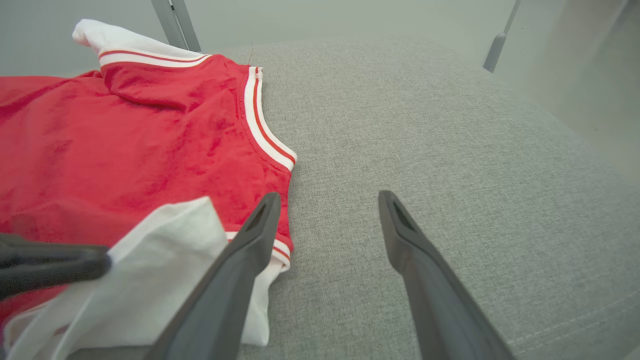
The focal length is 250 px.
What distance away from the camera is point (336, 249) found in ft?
0.511

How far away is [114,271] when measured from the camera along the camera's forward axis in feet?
0.283

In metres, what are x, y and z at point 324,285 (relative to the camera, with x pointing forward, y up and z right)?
(0.144, -0.062, 0.003)

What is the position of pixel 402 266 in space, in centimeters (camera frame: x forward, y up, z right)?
(7.9, -2.8, 2.7)

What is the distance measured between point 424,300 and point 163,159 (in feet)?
0.662

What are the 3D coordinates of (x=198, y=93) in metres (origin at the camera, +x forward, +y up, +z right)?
(0.247, 0.087, -0.123)

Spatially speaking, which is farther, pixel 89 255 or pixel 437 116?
pixel 437 116

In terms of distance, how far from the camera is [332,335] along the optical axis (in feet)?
0.430

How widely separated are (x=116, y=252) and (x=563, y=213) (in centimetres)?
26.3

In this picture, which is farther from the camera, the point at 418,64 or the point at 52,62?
the point at 52,62

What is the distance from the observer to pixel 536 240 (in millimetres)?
159

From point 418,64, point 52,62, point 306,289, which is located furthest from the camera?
point 52,62

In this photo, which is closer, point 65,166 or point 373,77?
point 65,166

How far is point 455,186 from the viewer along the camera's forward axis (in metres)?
0.185

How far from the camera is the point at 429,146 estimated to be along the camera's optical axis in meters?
0.211

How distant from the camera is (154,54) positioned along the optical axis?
0.875 ft

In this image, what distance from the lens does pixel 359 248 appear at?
0.512 feet

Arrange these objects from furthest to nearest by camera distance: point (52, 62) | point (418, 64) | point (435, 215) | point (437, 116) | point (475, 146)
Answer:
1. point (52, 62)
2. point (418, 64)
3. point (437, 116)
4. point (475, 146)
5. point (435, 215)

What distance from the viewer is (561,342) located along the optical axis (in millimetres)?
130

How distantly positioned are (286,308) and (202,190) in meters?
0.100

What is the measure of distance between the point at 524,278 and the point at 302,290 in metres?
0.134

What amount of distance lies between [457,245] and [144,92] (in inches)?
12.16

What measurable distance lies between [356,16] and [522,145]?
652 millimetres
